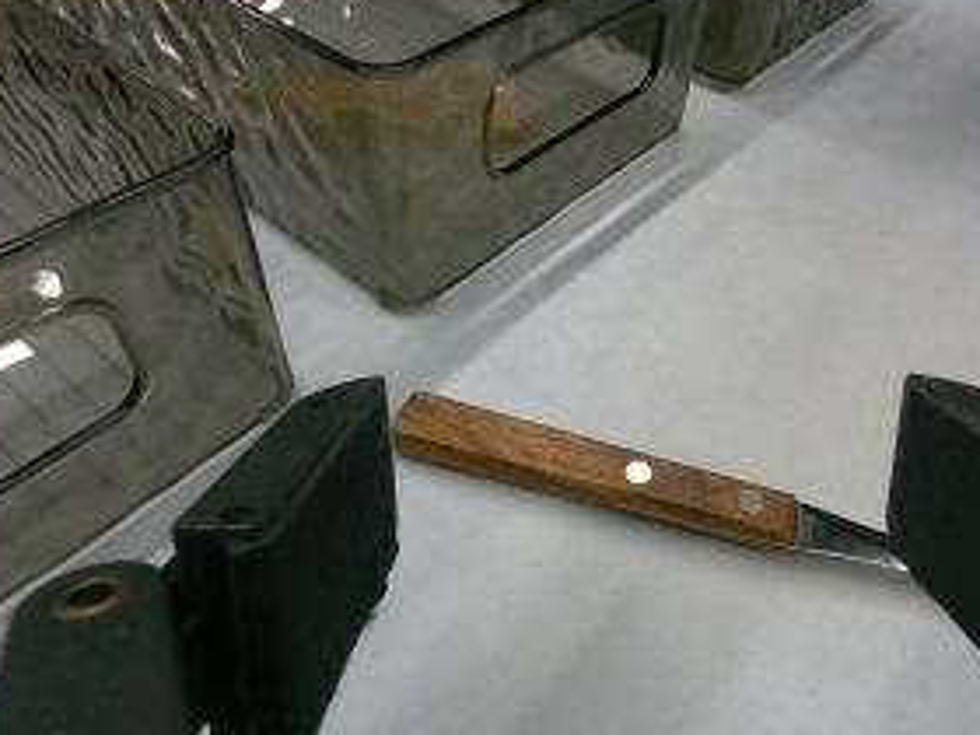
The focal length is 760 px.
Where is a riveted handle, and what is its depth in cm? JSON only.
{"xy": [596, 470], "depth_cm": 18.0}
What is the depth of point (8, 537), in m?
0.147
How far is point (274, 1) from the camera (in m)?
0.338
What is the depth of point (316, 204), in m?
0.213
